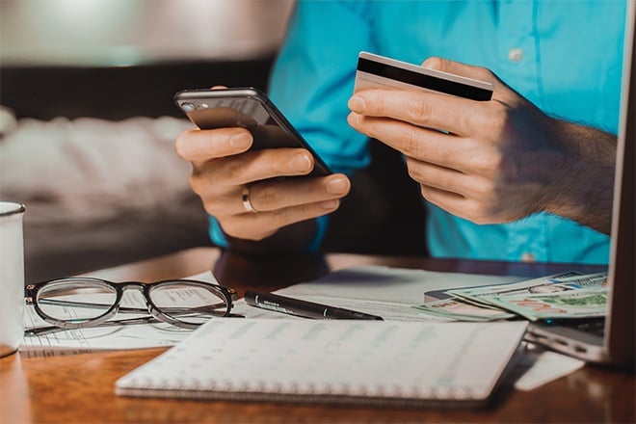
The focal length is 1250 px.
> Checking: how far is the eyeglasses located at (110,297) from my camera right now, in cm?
82.4 centimeters.
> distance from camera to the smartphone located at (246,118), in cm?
88.8 centimeters.
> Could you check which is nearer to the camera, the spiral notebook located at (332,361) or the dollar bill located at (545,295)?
The spiral notebook.
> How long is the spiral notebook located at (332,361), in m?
0.209 meters.
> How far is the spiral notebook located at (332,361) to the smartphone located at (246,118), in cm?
27.9 centimeters.
